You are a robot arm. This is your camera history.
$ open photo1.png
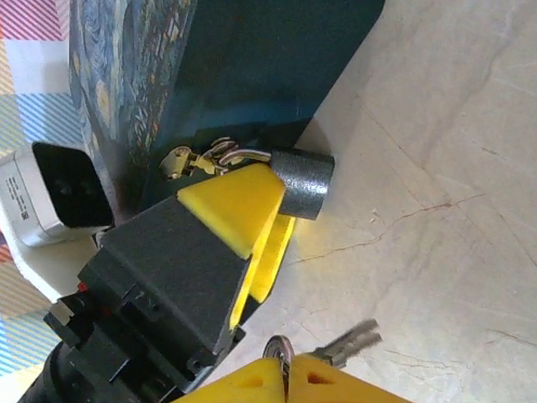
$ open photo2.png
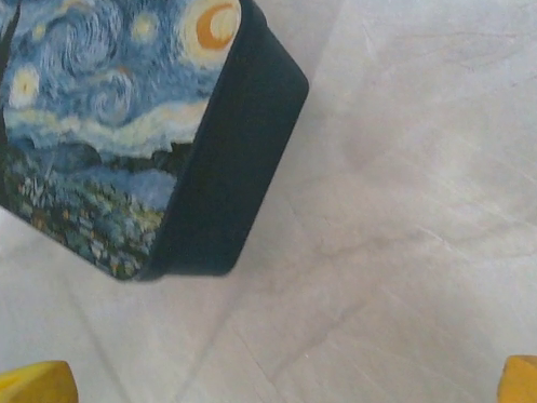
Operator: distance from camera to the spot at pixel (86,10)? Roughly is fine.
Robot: 21cm
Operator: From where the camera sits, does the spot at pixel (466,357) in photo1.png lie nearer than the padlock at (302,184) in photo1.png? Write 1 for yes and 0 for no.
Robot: 1
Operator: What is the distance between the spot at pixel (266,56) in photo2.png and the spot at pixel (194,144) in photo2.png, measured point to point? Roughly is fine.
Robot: 5cm
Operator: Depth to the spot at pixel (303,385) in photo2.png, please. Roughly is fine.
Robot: 21cm
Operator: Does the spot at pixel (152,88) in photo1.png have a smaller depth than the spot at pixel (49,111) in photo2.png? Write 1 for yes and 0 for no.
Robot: 1
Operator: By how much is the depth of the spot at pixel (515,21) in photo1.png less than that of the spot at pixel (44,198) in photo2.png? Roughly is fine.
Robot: 8cm
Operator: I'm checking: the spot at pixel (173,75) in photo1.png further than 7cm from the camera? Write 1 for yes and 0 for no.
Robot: 1
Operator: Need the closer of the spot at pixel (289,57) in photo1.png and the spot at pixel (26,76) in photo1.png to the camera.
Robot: The spot at pixel (289,57) in photo1.png
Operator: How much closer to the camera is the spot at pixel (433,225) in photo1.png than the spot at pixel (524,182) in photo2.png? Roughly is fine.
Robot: 3cm
